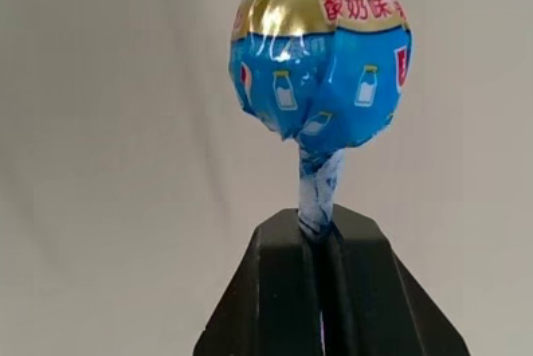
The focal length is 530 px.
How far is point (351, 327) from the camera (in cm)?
6.6
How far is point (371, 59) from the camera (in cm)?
7.6
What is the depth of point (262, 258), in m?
0.078
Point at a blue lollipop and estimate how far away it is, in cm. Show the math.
Position in the image: (320, 62)
Edges: (232, 44), (382, 129)
Span in pixels = √((382 - 232)² + (129 - 44)²) = 172 px
Physical span ≈ 2.6 cm
Depth = focal length · physical span / span in pixels = 530 · 2.6 / 172 = 8.0 cm
